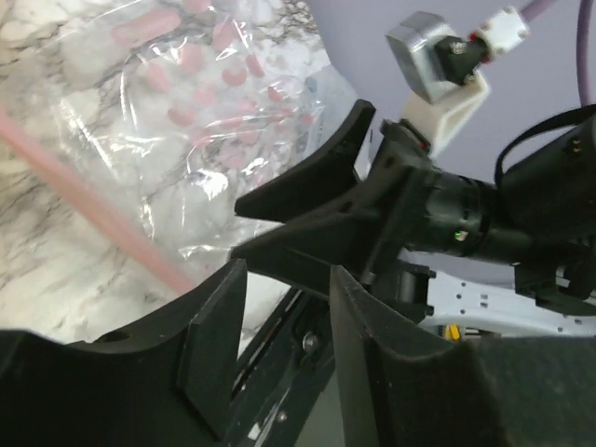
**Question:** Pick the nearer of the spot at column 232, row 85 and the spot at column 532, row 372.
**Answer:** The spot at column 532, row 372 is closer to the camera.

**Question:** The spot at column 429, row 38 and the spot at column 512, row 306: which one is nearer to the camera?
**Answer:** the spot at column 429, row 38

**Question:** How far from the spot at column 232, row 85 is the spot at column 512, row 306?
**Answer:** About 42.6 cm.

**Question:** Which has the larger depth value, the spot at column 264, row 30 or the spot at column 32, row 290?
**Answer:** The spot at column 264, row 30 sits farther back.

